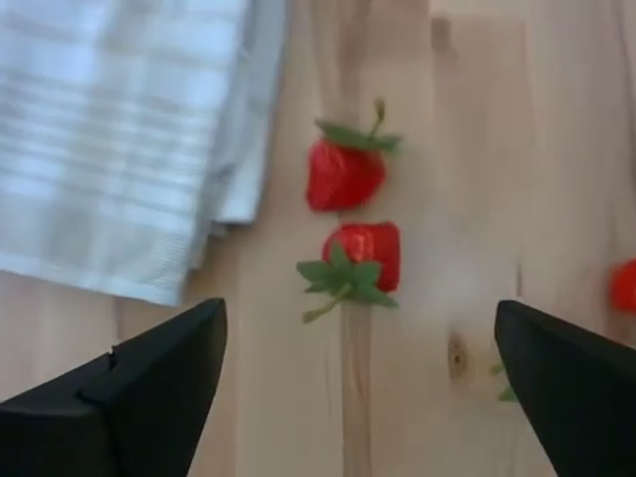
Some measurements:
how far away is the white cloth at (70, 119) from the camera in this shot

20.4 centimeters

how far away is the spot at (447, 457) from the camera in this shot

18.1 centimeters

how far away is the spot at (518, 114) from the camera in this shot

21.1 centimeters

how far away is the spot at (578, 74) from the camera in this shot

21.3 centimeters

how far away is the spot at (391, 151) from the camera in this shot

21.1 centimeters

